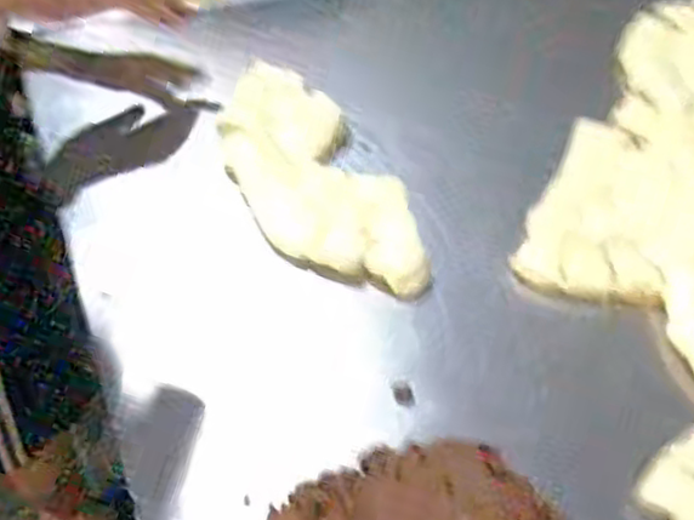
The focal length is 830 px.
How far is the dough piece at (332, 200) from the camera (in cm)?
79.7
